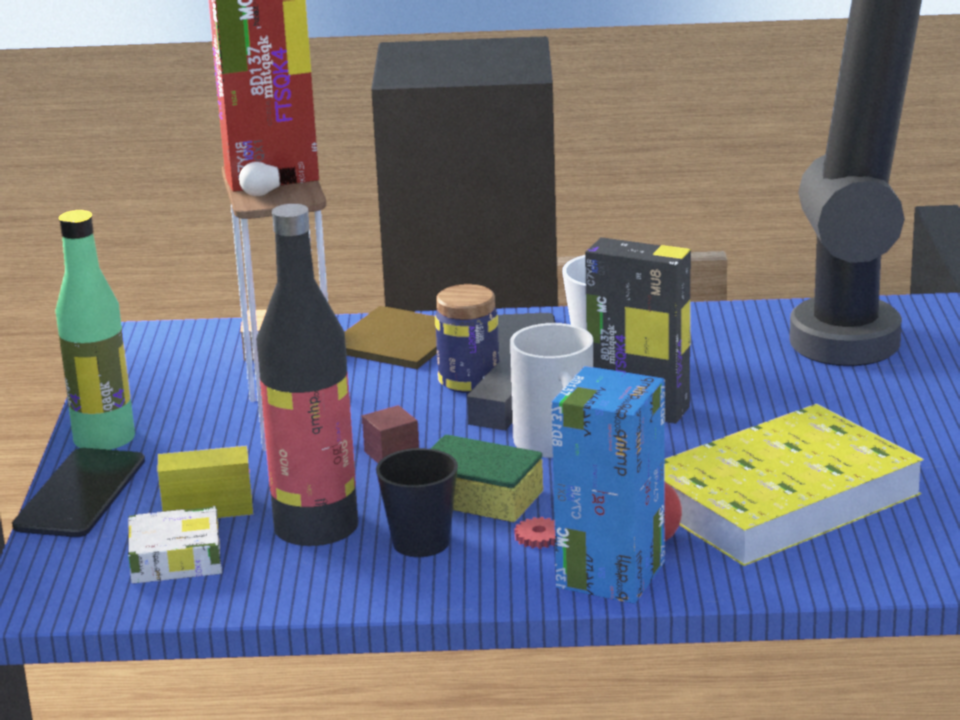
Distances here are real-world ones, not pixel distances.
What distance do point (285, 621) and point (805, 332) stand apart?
2.235ft

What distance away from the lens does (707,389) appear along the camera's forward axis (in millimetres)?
2055

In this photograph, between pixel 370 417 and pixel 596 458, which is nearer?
pixel 596 458

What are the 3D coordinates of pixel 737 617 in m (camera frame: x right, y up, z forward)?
(0.211, -0.211, 1.682)

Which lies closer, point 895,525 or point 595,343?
point 895,525

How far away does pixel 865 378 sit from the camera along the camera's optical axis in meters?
2.064

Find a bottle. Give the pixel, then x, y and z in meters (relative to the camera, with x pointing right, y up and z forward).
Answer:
(91, 343), at (-0.367, 0.016, 1.937)

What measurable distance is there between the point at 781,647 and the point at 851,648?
0.108 m

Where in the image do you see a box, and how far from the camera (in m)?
[174,545], 1.756 m

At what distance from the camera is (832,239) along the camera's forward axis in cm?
203.6

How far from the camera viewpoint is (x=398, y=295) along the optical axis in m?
3.465

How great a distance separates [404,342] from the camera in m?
2.163

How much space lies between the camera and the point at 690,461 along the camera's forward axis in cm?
184.3

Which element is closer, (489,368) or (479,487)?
(479,487)

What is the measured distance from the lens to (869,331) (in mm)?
2082

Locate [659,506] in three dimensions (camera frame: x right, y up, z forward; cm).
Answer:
(15.0, -12.3, 171.8)

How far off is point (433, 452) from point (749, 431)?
0.305 m

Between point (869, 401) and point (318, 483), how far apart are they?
1.898ft

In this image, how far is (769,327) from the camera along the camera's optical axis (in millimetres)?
2184
